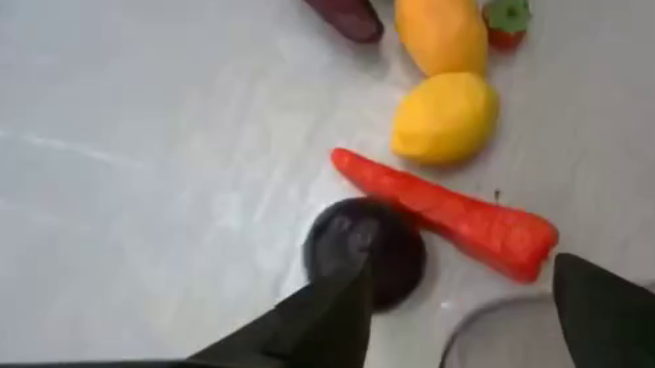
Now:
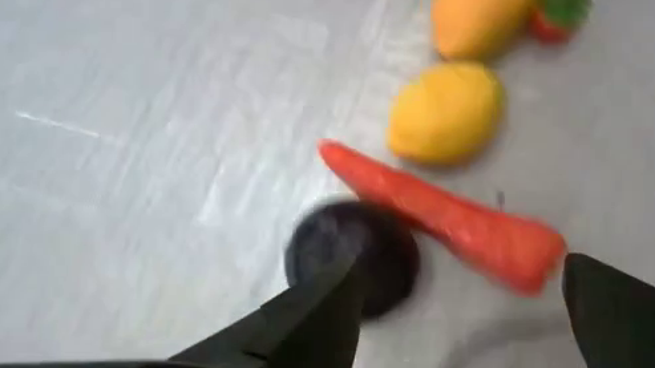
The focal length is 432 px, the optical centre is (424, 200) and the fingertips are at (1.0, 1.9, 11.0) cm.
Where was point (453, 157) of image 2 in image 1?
[453, 158]
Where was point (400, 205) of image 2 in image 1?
[405, 203]
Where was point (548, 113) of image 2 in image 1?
[534, 113]
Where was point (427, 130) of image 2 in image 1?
[427, 135]
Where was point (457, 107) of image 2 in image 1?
[454, 113]
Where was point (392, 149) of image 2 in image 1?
[396, 153]
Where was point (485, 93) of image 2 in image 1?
[478, 99]
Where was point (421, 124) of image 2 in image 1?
[422, 129]
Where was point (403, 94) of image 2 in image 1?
[403, 103]
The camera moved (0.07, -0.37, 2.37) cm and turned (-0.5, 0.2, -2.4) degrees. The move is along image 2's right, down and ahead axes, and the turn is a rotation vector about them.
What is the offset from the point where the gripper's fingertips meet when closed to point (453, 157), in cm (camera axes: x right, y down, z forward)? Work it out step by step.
Same point in image 1: (453, 158)
Lens distortion: small
With the camera's turn undone = (453, 158) rotated by (0.5, -0.2, 2.4) degrees = (453, 155)
Disparity in y = 155 - 157 = -2 px, too small to triangulate
Depth ~ 24.5 cm
Right of the camera = (x - centre x) * depth / focal length = (453 - 424) * 24.5 / 432 = 1.6 cm
Down from the camera = (y - centre y) * depth / focal length = (157 - 200) * 24.5 / 432 = -2.4 cm
From the fingertips = (right, down, depth) - fingertips = (1.6, -2.4, 24.5) - (1.0, 1.9, 11.0) = (0.6, -4.3, 13.5) cm
Is that point where the fingertips would close? no
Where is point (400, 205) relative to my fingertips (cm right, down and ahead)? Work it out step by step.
Same point in image 1: (405, 203)
Lens distortion: small
With the camera's turn undone = (405, 203) rotated by (0.5, -0.2, 2.4) degrees = (403, 198)
Disparity in y = 198 - 205 = -7 px, too small to triangulate
Depth ~ 24.9 cm
Right of the camera = (x - centre x) * depth / focal length = (400 - 424) * 24.9 / 432 = -1.4 cm
Down from the camera = (y - centre y) * depth / focal length = (205 - 200) * 24.9 / 432 = 0.3 cm
From the fingertips = (right, down, depth) - fingertips = (-1.4, 0.3, 24.9) - (1.0, 1.9, 11.0) = (-2.4, -1.6, 13.9) cm
Is that point where the fingertips would close? no
